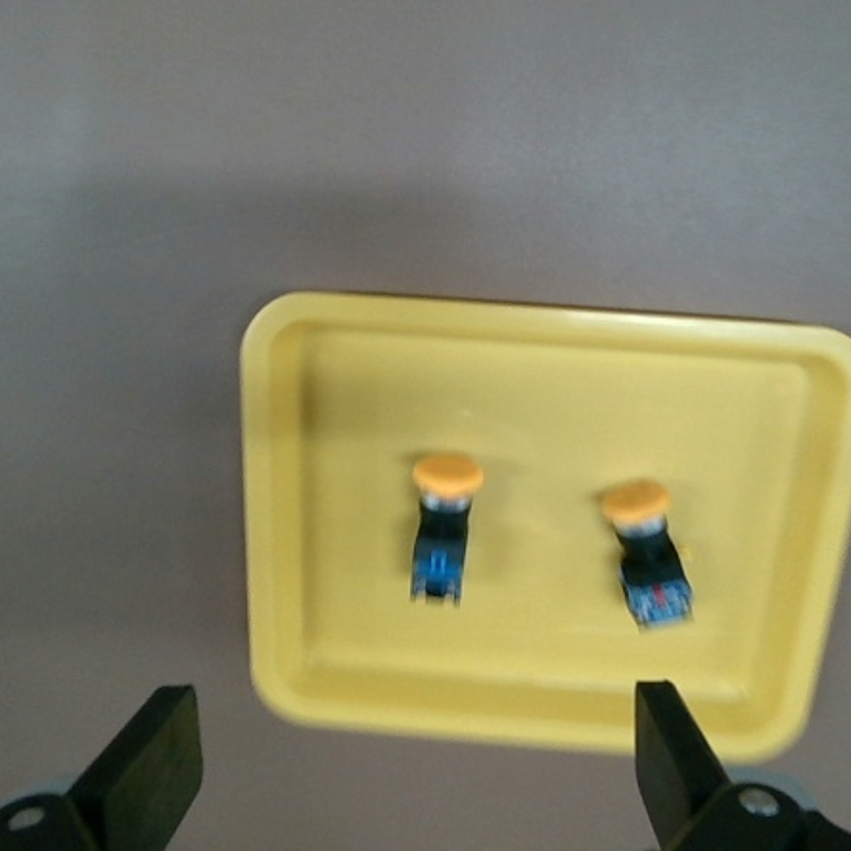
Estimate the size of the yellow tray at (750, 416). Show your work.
True span ≈ 33.3 cm
Opposite edges: (246, 504), (844, 548)
Apparent span = √((844 - 246)² + (548 - 504)²) = 600 px
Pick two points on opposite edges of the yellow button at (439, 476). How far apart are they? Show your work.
True span ≈ 3.8 cm
Opposite edges: (413, 476), (482, 476)
Apparent span = 482 - 413 = 69 px
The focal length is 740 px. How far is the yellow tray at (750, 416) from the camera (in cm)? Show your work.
Distance from the camera = focal length × true span / apparent span = 740 × 33.3 / 600 = 41.1 cm
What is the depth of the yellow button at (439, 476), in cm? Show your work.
Distance from the camera = focal length × true span / apparent span = 740 × 3.8 / 69 = 40.8 cm
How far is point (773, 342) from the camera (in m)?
0.378
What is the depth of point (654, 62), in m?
0.365
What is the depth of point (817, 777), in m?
0.474
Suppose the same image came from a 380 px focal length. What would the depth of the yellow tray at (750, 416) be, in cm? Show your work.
Distance from the camera = focal length × true span / apparent span = 380 × 33.3 / 600 = 21.1 cm
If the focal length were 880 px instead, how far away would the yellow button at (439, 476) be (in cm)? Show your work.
Distance from the camera = focal length × true span / apparent span = 880 × 3.8 / 69 = 48.5 cm
